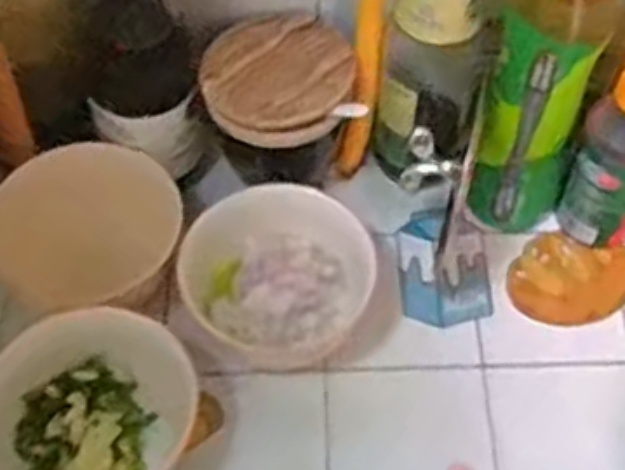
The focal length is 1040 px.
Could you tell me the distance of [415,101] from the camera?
0.662m

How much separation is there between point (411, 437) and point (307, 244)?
136 mm

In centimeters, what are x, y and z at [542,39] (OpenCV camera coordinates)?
(13.2, -11.3, 58.5)

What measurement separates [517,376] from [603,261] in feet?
0.361

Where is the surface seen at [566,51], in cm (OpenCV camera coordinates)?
(14.5, -10.5, 58.0)

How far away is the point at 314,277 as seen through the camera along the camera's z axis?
2.176 ft

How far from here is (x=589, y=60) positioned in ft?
1.903

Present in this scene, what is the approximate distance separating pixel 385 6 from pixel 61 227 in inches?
9.83

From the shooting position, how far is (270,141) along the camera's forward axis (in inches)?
25.13

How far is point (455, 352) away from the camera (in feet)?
2.182

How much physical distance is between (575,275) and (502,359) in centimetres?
8.4

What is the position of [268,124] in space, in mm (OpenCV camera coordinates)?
(-26, -67, 635)

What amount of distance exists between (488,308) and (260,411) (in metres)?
0.162

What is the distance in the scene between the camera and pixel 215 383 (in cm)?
64.2

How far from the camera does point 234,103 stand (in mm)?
639

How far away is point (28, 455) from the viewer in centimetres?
61.2

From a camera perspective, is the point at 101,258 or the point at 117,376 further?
the point at 101,258

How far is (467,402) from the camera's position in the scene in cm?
64.7

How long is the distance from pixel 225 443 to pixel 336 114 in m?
0.206
